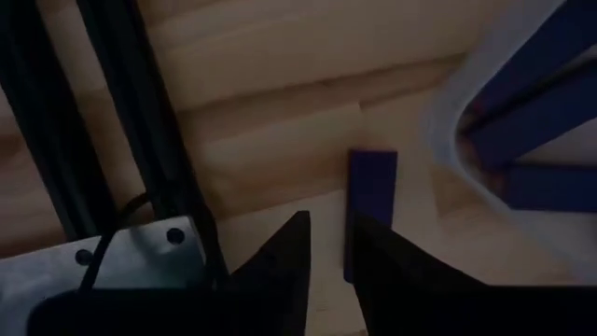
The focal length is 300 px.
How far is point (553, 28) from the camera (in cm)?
13.8
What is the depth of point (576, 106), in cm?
14.2
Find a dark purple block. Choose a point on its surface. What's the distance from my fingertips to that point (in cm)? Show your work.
Where the fingertips would meet: at (328, 223), depth ≈ 11.0 cm
Dark purple block: at (544, 188), depth ≈ 15.1 cm
Ahead = object depth − fingertip depth = 15.1 − 11.0 = 4.1 cm
Right of the fingertips ≈ 11.3 cm
Down from the fingertips ≈ -1.0 cm
Straight-line distance = √(ahead² + right² + down²) = √(4.1² + 11.3² + (-1.0)²) = 12.1 cm
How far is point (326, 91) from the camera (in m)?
0.163
